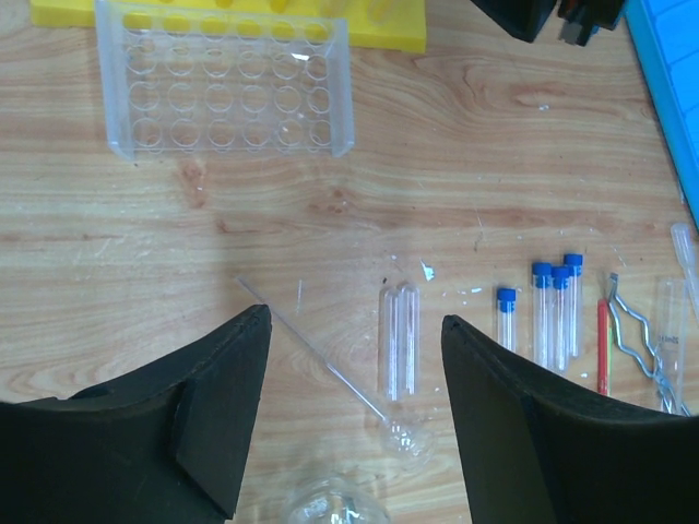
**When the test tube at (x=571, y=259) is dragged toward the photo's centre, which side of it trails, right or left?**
Right

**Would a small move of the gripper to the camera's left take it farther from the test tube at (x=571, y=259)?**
Yes

